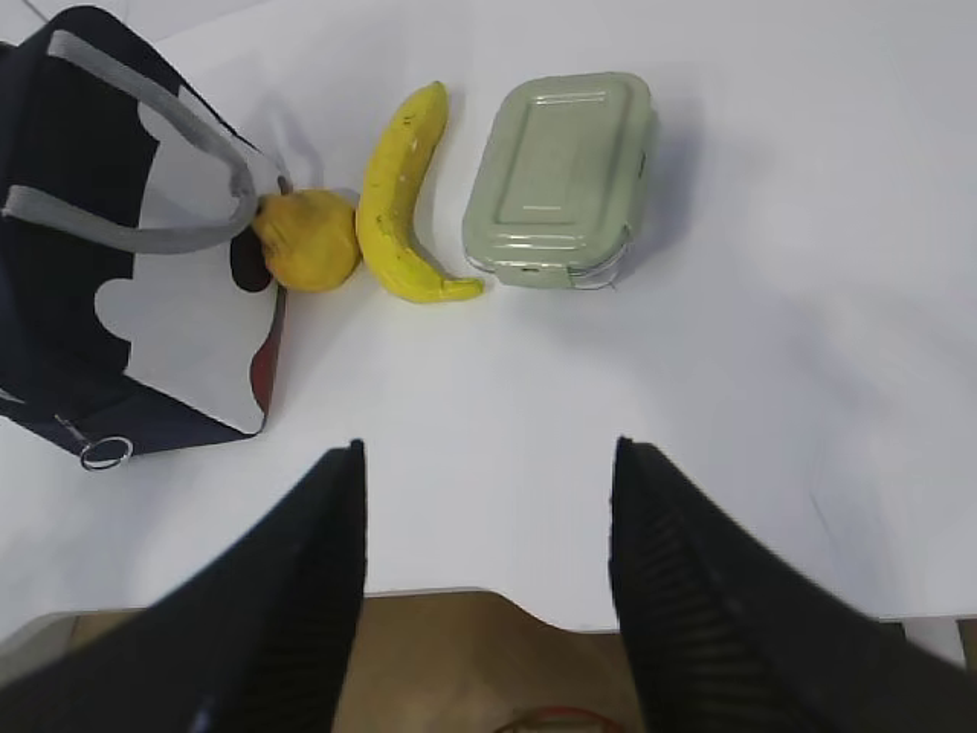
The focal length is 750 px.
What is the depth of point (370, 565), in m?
0.443
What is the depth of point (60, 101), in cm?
40.5
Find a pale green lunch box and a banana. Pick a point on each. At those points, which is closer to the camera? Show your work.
Pale green lunch box: pixel (554, 213), depth: about 43.2 cm
Banana: pixel (405, 148), depth: about 53.6 cm
Depths: 43.2 < 53.6
Closer: pale green lunch box
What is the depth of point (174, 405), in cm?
44.8
